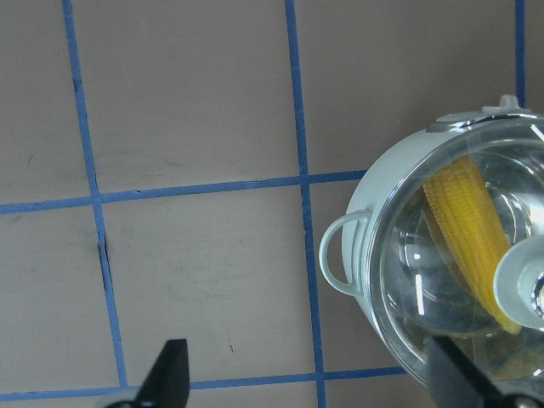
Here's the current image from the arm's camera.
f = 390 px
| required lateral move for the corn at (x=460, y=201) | Right |
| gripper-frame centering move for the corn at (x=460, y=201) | 6.0 in to the right and 1.6 in up |
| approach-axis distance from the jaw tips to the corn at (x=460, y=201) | 7.7 in |
